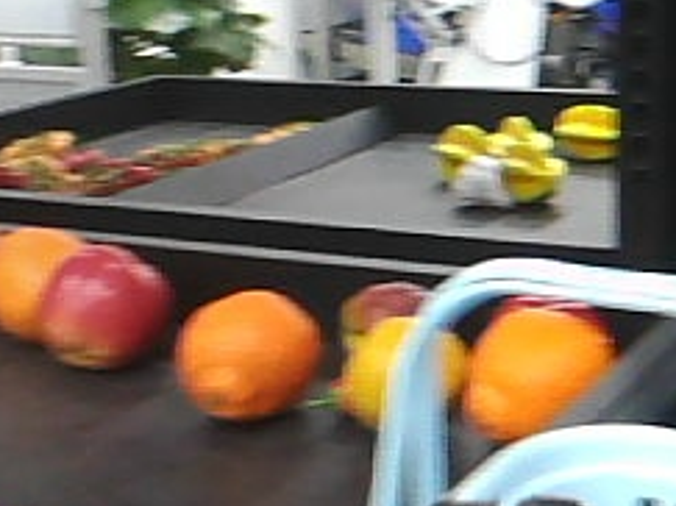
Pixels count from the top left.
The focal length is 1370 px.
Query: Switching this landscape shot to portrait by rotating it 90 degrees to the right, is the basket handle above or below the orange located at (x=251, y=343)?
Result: below
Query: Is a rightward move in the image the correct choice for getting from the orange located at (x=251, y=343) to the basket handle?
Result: yes
